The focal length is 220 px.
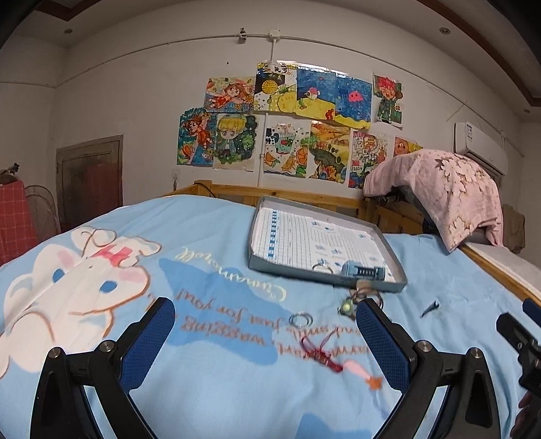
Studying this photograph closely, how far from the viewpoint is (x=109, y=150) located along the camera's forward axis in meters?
1.266

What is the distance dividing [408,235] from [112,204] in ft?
6.080

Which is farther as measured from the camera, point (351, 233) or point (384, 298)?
point (351, 233)

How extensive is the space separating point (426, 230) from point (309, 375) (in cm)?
82.0

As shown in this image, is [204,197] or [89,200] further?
[89,200]

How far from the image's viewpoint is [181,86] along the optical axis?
1.170 meters

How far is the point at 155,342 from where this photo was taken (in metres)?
0.075

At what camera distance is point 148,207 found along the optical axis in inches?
18.74

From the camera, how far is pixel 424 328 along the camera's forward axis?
26.5 centimetres

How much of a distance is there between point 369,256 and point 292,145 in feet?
3.124

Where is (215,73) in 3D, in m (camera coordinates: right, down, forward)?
(-0.348, -0.959, 1.155)

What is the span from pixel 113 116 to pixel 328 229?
1689 millimetres

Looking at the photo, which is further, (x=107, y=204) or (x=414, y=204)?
(x=107, y=204)

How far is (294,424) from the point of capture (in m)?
0.128

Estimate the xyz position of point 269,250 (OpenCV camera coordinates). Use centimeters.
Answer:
(-0.2, 6.3, 44.2)

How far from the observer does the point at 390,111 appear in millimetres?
1200

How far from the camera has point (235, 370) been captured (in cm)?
17.5

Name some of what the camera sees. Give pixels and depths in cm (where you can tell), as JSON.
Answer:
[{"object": "blue hair clip", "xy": [363, 271], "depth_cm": 37.0}, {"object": "red cord charm", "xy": [324, 354]}, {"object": "black hair pin", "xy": [430, 307], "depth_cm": 30.8}, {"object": "shallow grey tray", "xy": [262, 265], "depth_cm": 37.9}]
